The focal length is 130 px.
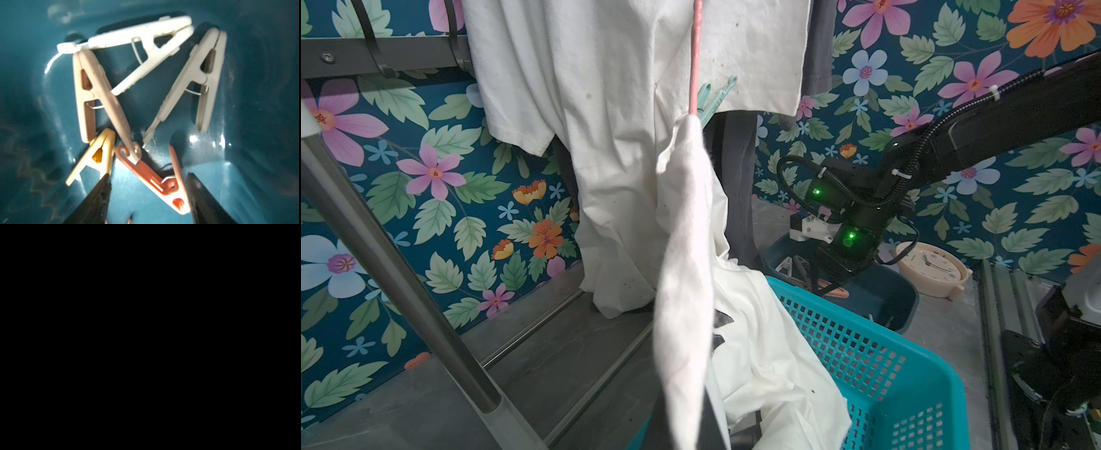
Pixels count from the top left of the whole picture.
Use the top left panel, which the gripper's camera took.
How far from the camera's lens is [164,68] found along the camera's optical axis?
84 millimetres

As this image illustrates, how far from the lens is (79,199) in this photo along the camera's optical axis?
120 mm

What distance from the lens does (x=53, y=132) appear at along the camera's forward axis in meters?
0.099

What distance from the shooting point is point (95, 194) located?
3.04 inches

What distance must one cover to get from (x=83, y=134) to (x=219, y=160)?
0.106 metres

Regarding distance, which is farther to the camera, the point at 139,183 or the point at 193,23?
the point at 139,183

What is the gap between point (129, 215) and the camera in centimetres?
12.8

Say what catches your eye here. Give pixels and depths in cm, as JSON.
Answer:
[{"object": "tan clothespin", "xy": [96, 87], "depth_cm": 7.7}, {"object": "salmon clothespin", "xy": [144, 169], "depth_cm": 10.0}, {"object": "dark teal tray", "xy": [18, 96], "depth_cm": 7.9}]

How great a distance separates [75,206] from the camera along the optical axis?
0.116m

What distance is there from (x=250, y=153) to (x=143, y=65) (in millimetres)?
88

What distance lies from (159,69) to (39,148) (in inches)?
4.07

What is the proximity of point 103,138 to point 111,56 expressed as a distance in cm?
5.4

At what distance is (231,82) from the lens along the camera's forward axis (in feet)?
0.271

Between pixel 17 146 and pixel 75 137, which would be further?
pixel 75 137

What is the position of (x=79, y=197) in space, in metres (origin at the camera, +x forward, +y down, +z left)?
(0.120, 0.076, 0.067)

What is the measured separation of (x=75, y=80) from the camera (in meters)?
0.077

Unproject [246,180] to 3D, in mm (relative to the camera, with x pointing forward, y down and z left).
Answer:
(94, 46, -69)

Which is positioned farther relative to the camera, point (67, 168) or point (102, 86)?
point (67, 168)
